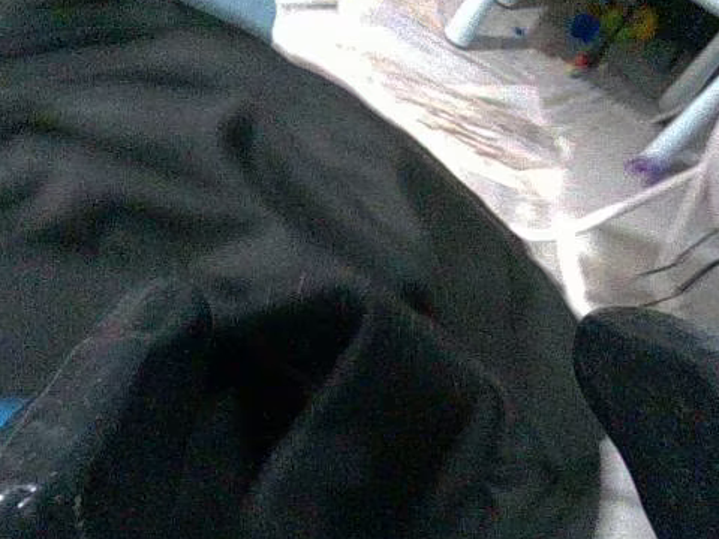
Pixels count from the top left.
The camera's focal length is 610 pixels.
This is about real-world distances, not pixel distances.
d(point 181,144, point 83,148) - 2.8 centimeters
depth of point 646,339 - 8.4 centimeters
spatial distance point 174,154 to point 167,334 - 10.8 centimeters
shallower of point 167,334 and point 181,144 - Point 167,334
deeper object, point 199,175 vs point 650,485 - Point 199,175
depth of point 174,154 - 17.4 centimeters
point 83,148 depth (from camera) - 17.5 centimeters
